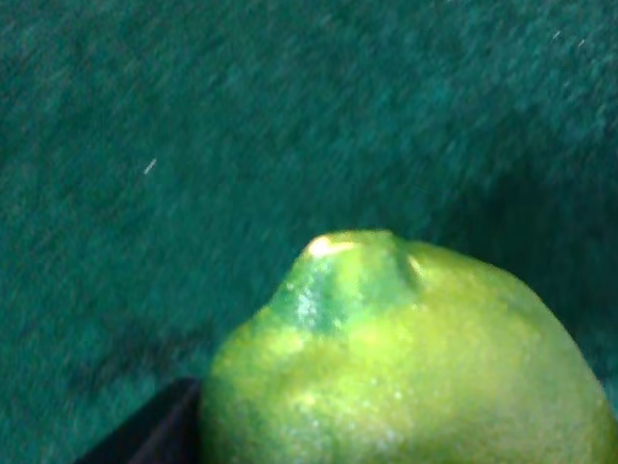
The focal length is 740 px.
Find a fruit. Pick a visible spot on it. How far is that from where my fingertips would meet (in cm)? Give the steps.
Where the fingertips would meet: at (417, 428), depth ≈ 12.4 cm
Fruit: at (405, 395), depth ≈ 8.8 cm
Ahead = object depth - fingertip depth = 8.8 - 12.4 = -3.6 cm
Right of the fingertips ≈ -0.2 cm
Down from the fingertips ≈ -1.3 cm
Total distance = sqrt(ahead^2 + right^2 + down^2) = sqrt((-3.6)^2 + (-0.2)^2 + (-1.3)^2) = 3.8 cm
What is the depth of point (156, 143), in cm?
23.4
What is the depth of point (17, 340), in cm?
24.0
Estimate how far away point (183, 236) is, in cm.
24.0
